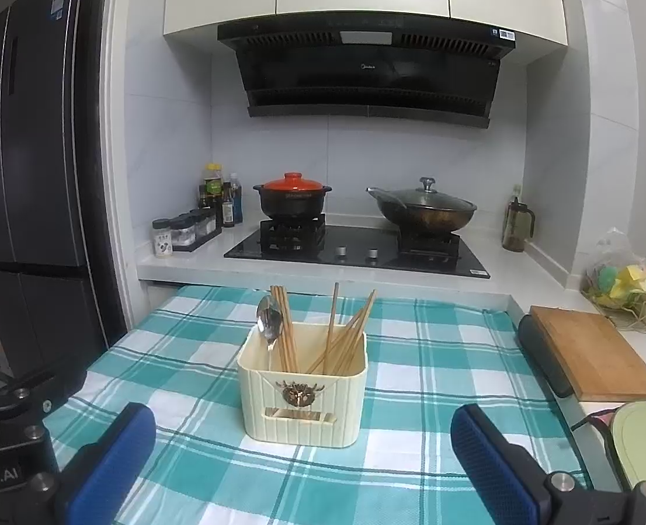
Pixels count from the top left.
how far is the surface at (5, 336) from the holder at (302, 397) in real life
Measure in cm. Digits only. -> 163.7
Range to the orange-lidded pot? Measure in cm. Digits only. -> 107.2
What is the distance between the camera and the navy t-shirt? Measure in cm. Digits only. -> Navy t-shirt not found.
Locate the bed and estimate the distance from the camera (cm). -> No bed visible.
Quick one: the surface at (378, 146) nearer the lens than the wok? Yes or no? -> No.
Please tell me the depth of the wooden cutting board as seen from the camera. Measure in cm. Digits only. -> 51.0
